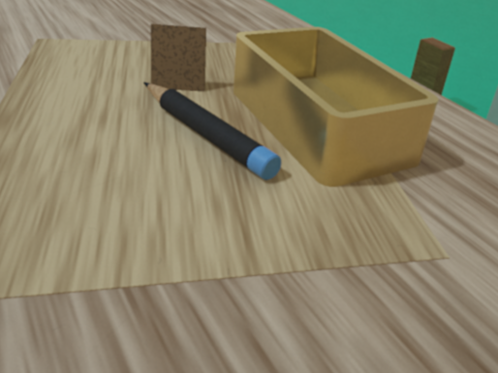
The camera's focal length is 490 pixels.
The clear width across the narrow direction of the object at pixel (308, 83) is 7 centimeters.
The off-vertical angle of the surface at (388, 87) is 0°.
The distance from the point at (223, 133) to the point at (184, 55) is 11 centimeters.
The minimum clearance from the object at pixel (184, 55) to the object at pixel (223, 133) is 1 centimeter.
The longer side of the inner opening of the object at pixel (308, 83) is 14 centimeters.
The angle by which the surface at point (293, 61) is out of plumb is 0°.
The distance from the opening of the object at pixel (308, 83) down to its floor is 4 centimeters.
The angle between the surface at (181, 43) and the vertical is 14°.
